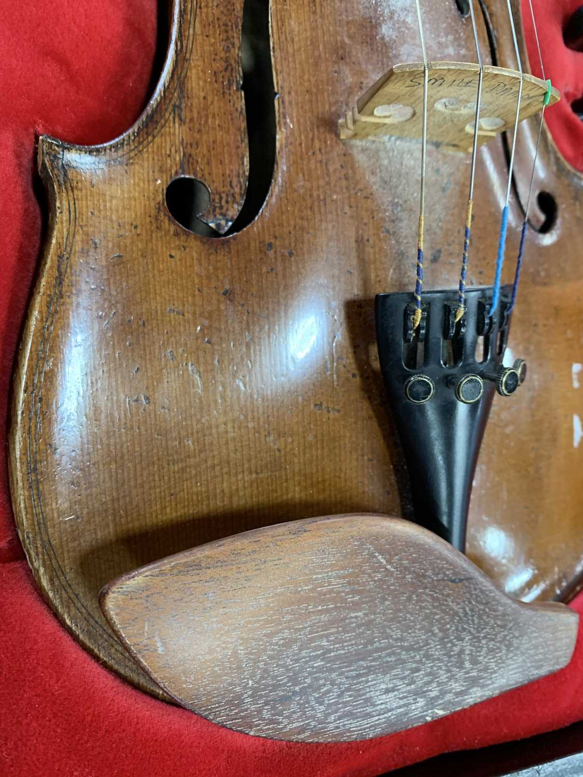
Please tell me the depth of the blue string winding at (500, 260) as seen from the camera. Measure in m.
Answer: 0.206 m
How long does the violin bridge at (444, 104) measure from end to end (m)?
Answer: 0.052 m
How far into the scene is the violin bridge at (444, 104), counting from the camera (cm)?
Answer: 20.1 cm
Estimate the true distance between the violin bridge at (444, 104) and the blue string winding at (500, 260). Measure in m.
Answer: 0.039 m
